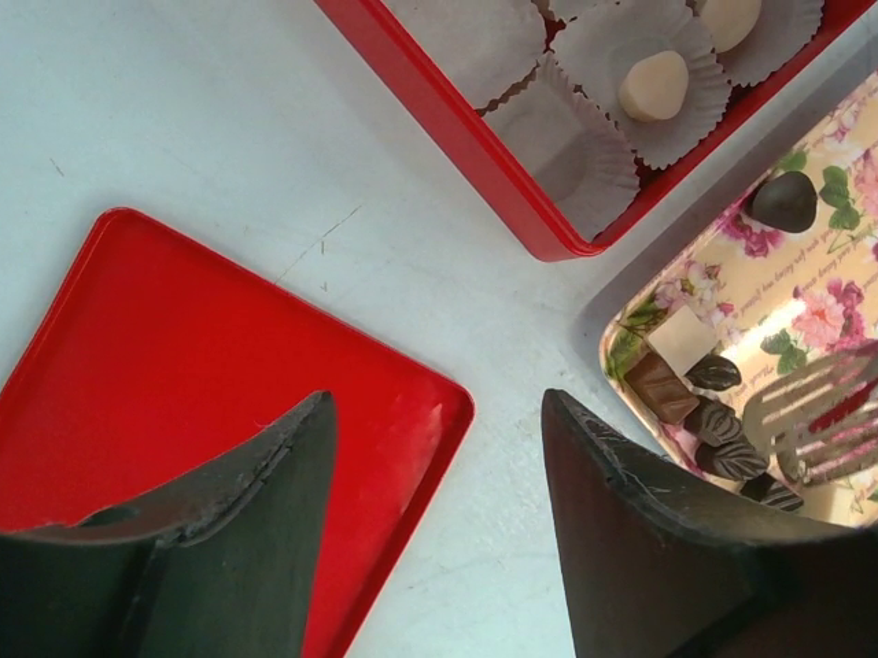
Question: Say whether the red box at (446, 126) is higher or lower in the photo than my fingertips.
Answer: higher

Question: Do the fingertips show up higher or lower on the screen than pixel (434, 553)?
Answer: higher

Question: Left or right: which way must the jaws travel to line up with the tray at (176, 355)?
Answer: left

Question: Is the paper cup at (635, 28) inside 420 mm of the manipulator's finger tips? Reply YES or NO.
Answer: YES

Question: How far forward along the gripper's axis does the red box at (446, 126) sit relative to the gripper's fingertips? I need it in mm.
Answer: 157 mm

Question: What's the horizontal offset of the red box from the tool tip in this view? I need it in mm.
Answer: right: 4 mm

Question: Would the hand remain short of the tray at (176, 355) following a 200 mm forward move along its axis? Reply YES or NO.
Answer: NO

